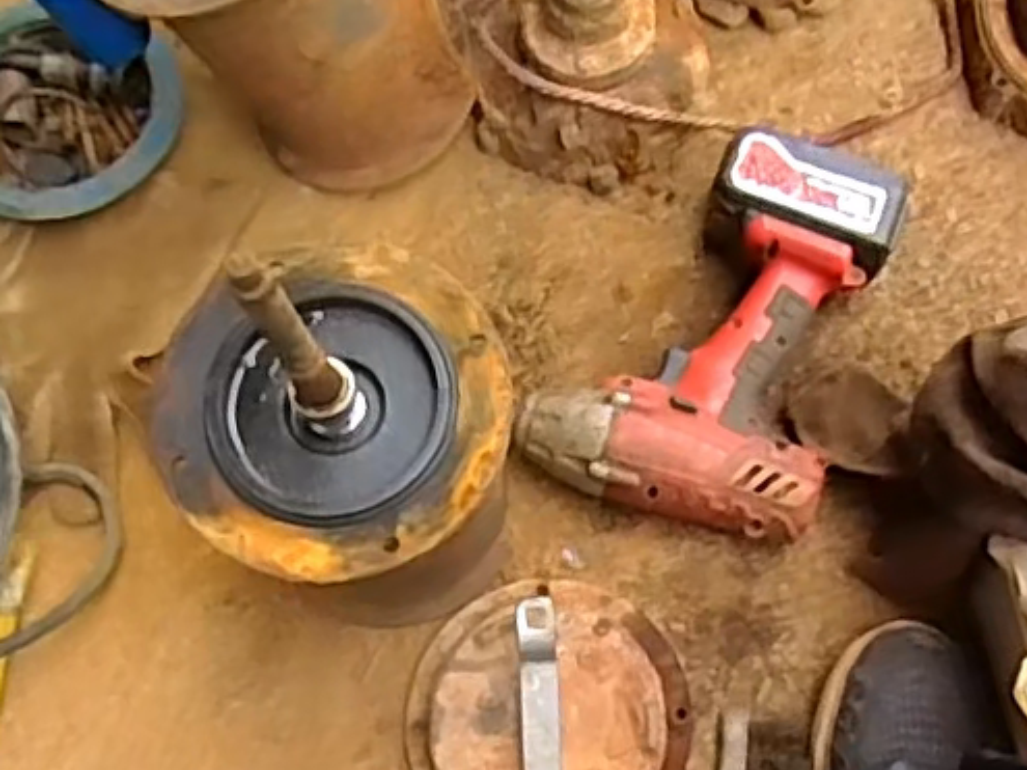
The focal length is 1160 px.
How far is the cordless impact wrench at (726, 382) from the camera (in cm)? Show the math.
Opposite edges: (771, 130), (656, 515)
Real span across the line of sight ≈ 23.0 cm
Span in the image = √((771 − 656)² + (515 − 130)²) = 402 px
Distance = focal length × real span ÷ span in the image = 1160 × 23.0 ÷ 402 = 66.4 cm
